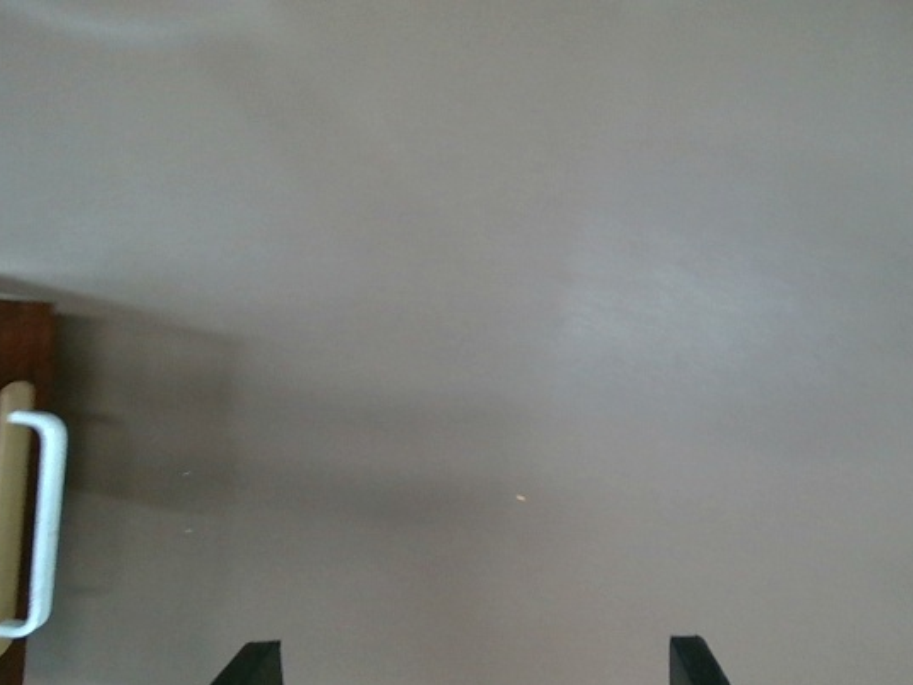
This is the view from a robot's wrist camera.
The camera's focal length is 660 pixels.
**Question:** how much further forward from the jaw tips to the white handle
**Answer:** 30.6 cm forward.

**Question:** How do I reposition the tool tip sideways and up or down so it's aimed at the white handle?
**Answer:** It needs 32.1 cm left and 1.2 cm up.

